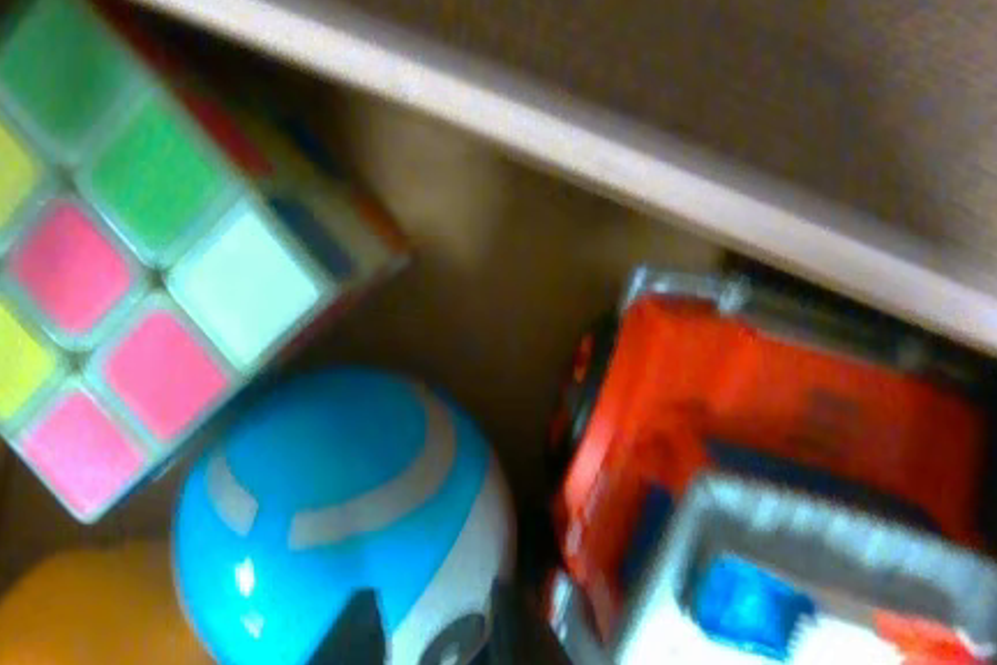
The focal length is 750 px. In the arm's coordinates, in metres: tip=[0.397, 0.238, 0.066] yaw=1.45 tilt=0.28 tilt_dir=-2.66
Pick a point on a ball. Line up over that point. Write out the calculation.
Ball: at (345, 490)
Where the gripper would land: (446, 531)
Gap right in the image ≈ -0.017 m
Gap up in the image ≈ 0.007 m
Image right, in the arm's axes = (cos(yaw), sin(yaw)) = (cos(1.45), sin(1.45)) = (0.121, 0.993)
Image up, in the arm's axes = (-sin(yaw), cos(yaw)) = (-0.993, 0.121)
Move = gap right × image right + gap up × image up = -0.017 × (0.121, 0.993) + 0.007 × (-0.993, 0.121) = (-0.009, -0.016) m
New position = tip + move = (0.397, 0.238) + (-0.009, -0.016) = (0.388, 0.222) m
Distance to move = √((-0.009)² + (-0.016)²) = 0.018 m
Already lined up (within 0.02 m)? 0.018 < 0.02, so yes
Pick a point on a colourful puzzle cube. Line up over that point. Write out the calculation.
Colourful puzzle cube: at (109, 238)
Where the gripper would land: (446, 531)
Gap right in the image ≈ -0.053 m
Gap up in the image ≈ 0.047 m
Image right, in the arm's axes = (cos(yaw), sin(yaw)) = (cos(1.45), sin(1.45)) = (0.121, 0.993)
Image up, in the arm's axes = (-sin(yaw), cos(yaw)) = (-0.993, 0.121)
Move = gap right × image right + gap up × image up = -0.053 × (0.121, 0.993) + 0.047 × (-0.993, 0.121) = (-0.053, -0.047) m
New position = tip + move = (0.397, 0.238) + (-0.053, -0.047) = (0.344, 0.191) m
Distance to move = √((-0.053)² + (-0.047)²) = 0.071 m
Already lined up (within 0.02 m)? 0.071 ≥ 0.02, so no
